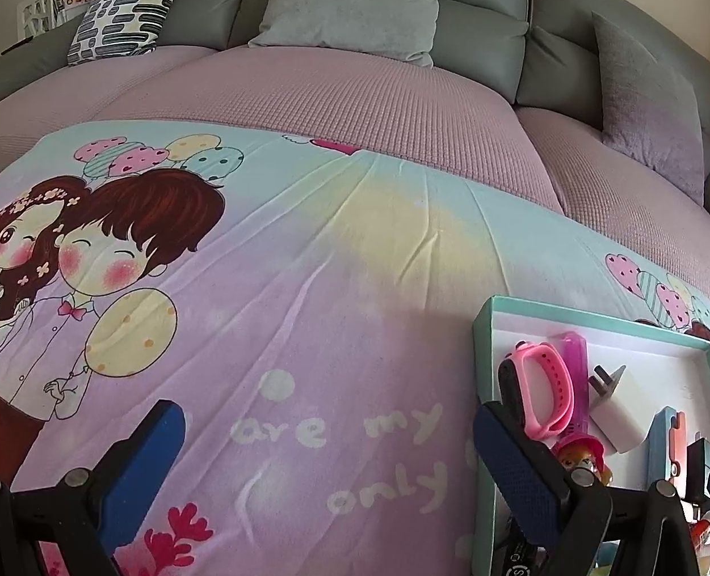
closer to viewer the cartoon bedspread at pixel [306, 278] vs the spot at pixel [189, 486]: The spot at pixel [189, 486].
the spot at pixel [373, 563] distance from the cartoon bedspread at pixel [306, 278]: 16.9 centimetres.
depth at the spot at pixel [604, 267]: 28.0 centimetres.
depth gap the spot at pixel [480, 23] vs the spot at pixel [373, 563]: 52.1 centimetres.
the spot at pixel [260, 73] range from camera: 48.7 centimetres.
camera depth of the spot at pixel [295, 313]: 20.3 centimetres.
